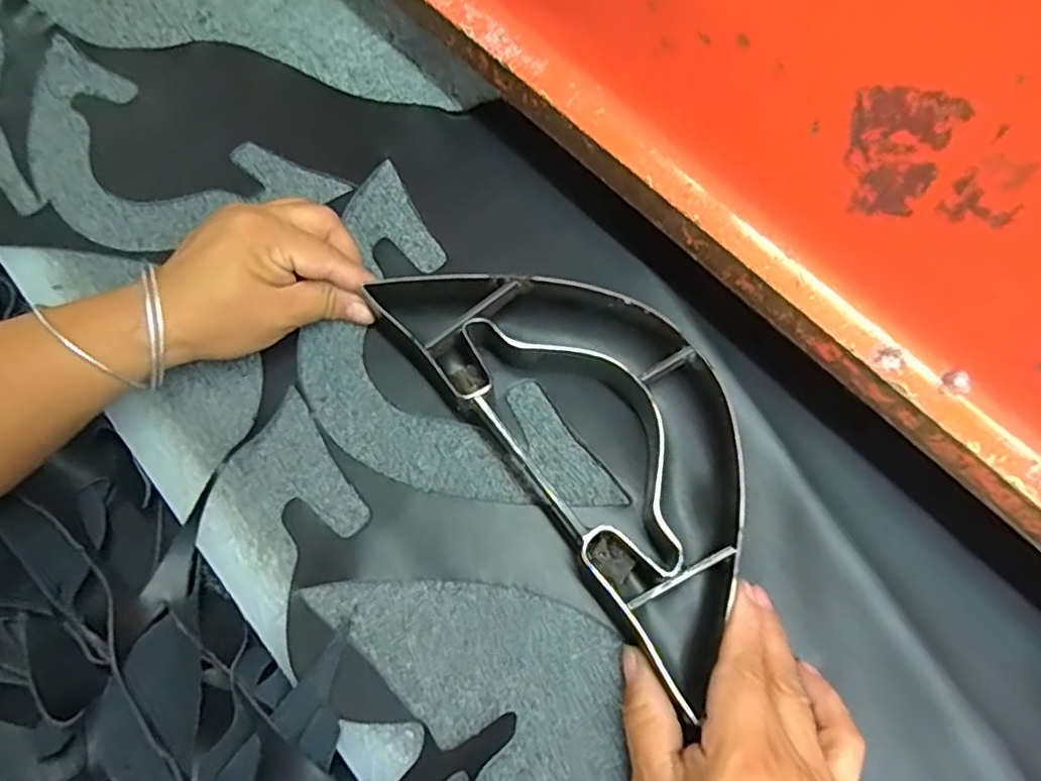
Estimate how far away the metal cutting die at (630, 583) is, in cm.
32.8
